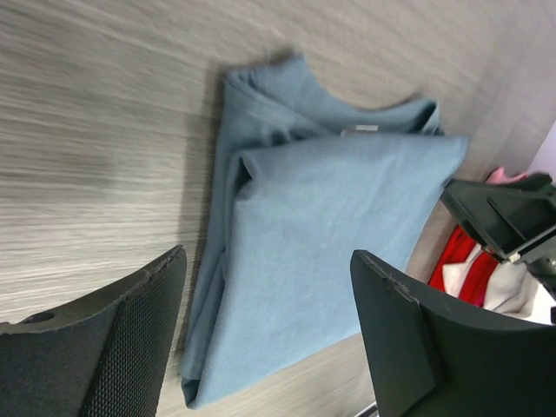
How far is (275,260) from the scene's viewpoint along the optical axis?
22.6cm

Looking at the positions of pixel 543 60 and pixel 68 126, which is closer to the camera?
pixel 68 126

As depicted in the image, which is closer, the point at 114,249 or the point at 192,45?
the point at 192,45

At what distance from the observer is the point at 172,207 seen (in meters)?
0.189

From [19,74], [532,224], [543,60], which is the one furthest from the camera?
[543,60]

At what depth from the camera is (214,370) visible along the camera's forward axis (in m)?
0.233

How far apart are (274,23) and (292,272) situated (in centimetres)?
15.8

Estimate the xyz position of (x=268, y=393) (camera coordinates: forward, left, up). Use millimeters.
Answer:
(366, 11, -197)

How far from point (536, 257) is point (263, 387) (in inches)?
11.28

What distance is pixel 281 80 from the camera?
196 millimetres

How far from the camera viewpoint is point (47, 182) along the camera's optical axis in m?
0.145

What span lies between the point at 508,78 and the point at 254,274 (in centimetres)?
39.0

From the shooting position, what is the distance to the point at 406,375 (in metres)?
0.087

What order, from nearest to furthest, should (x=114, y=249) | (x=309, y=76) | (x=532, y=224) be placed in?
(x=114, y=249) < (x=309, y=76) < (x=532, y=224)

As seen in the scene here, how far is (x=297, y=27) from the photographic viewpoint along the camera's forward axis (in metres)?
0.187

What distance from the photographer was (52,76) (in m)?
0.130

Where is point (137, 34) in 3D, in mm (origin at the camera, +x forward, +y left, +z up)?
(141, 59, 74)

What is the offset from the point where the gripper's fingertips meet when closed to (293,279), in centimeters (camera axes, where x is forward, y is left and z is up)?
(10.0, -1.4, -3.2)

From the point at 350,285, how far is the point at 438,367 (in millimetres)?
252

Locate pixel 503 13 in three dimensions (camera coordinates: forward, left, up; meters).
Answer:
(0.321, -0.214, 0.188)

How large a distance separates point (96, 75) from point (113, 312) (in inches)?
4.16

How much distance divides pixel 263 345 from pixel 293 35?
21.4cm

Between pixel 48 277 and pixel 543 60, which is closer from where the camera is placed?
pixel 48 277

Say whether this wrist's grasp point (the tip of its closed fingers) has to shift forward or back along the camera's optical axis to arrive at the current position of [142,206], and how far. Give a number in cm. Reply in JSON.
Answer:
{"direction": "forward", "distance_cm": 2.8}

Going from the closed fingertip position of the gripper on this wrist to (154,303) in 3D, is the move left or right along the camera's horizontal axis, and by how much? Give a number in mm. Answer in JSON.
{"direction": "left", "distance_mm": 35}

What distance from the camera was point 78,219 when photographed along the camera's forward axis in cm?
15.9

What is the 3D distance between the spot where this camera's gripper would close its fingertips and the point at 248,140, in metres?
0.077
